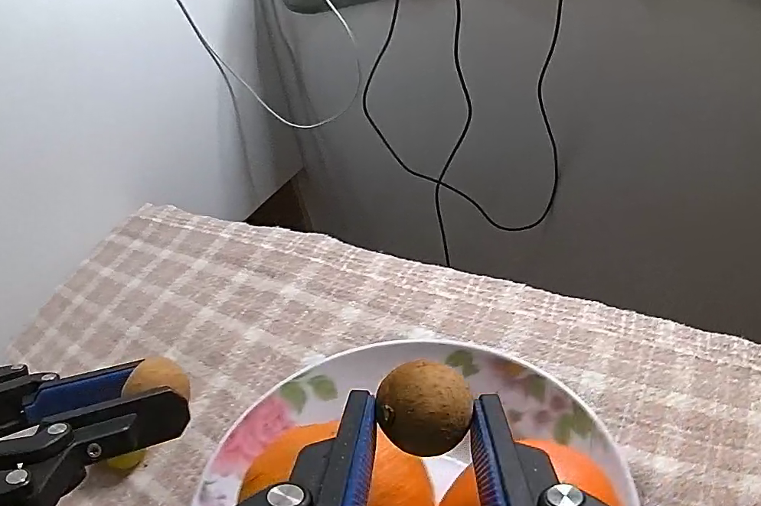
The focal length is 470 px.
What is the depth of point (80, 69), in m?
0.340
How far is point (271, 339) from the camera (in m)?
0.277
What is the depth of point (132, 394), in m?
0.135
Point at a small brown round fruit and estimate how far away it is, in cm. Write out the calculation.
Pixel: (425, 403)
Endpoints: (424, 360), (424, 456)
Span in pixels = 456 - 360 = 96 px
Real span ≈ 2.4 cm
Distance = focal length × real span / span in pixels = 470 × 2.4 / 96 = 11.8 cm
